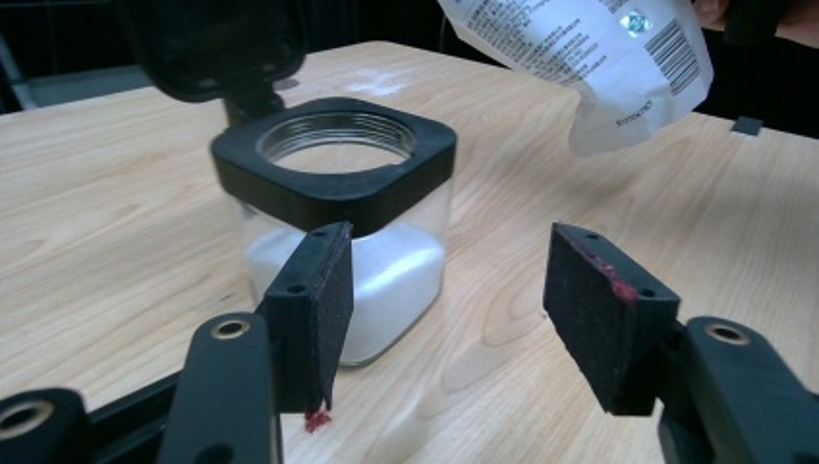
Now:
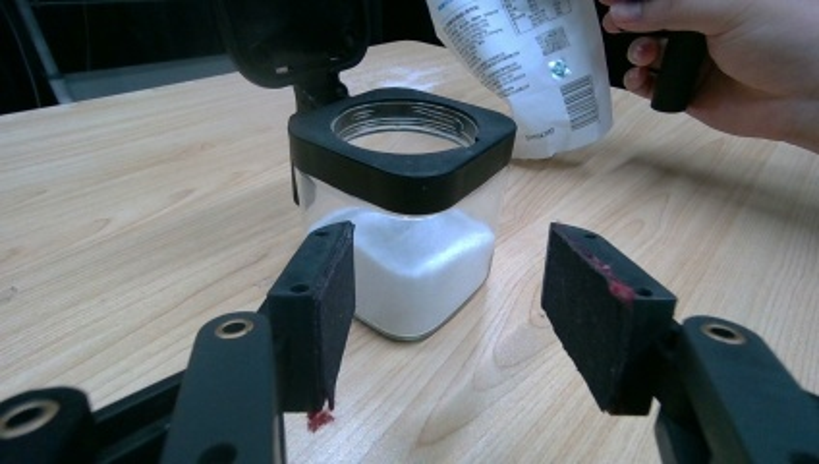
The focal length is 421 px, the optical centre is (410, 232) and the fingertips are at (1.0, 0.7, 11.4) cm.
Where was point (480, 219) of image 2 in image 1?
[426, 234]
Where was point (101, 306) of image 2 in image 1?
[22, 339]
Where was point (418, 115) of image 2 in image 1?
[361, 126]
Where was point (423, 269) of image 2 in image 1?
[362, 293]
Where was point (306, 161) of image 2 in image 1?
[230, 183]
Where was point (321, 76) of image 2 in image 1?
[253, 87]
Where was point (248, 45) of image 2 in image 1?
[163, 57]
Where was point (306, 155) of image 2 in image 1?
[229, 177]
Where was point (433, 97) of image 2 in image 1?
[375, 107]
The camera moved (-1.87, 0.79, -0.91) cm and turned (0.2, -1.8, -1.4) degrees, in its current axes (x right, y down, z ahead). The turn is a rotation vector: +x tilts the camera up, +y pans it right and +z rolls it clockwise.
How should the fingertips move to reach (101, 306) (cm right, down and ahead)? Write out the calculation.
Match in image 1: (22, 339)
Lens distortion: small
With the camera's turn undone = (22, 339) rotated by (-0.2, 1.8, 1.4) degrees = (43, 328)
Disparity in x = 43 - 101 = -58 px
Pixels from centre = 43 - 410 = -367 px
Depth = (focal length * move right - pixels from centre * move ahead) / disparity = (421 * (-1.87) - (-367) * (-0.91)) / (-58) = (-787.27 - 333.97) / (-58) = -1121.24 / (-58) = 19.3 cm
Right of the camera = (x - centre x) * depth / focal length = (101 - 410) * 19.3 / 421 = -14.2 cm
Down from the camera = (y - centre y) * depth / focal length = (306 - 232) * 19.3 / 421 = 3.4 cm
From the fingertips = (right, down, depth) - fingertips = (-14.2, 3.4, 19.3) - (1.0, 0.7, 11.4) = (-15.2, 2.7, 7.9) cm
Would the fingertips close on that exact spot? no
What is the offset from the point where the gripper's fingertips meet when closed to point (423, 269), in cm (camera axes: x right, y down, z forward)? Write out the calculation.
Match in image 1: (362, 293)
Lens distortion: small
With the camera's turn undone = (362, 293) rotated by (-0.2, 1.8, 1.4) degrees = (374, 293)
Disparity in x = 374 - 423 = -49 px
Pixels from centre = 374 - 410 = -36 px
Depth = (focal length * move right - pixels from centre * move ahead) / disparity = (421 * (-1.87) - (-36) * (-0.91)) / (-49) = (-787.27 - 32.76) / (-49) = -820.03 / (-49) = 16.7 cm
Right of the camera = (x - centre x) * depth / focal length = (423 - 410) * 16.7 / 421 = 0.5 cm
Down from the camera = (y - centre y) * depth / focal length = (269 - 232) * 16.7 / 421 = 1.5 cm
From the fingertips = (right, down, depth) - fingertips = (0.5, 1.5, 16.7) - (1.0, 0.7, 11.4) = (-0.5, 0.8, 5.3) cm
Would the fingertips close on that exact spot? no
